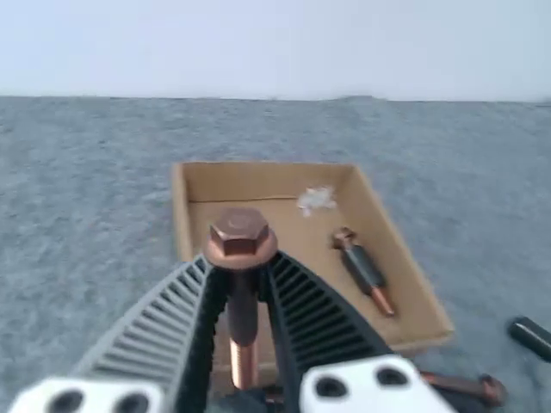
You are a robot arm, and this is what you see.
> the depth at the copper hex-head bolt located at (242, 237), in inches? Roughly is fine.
4 inches
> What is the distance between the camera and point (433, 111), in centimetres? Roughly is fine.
51 centimetres
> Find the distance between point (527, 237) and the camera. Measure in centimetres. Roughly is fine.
37 centimetres
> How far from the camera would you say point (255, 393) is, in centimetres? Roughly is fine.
23 centimetres
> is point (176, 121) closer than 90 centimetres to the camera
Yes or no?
yes
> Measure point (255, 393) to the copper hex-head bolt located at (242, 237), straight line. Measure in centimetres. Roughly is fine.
16 centimetres
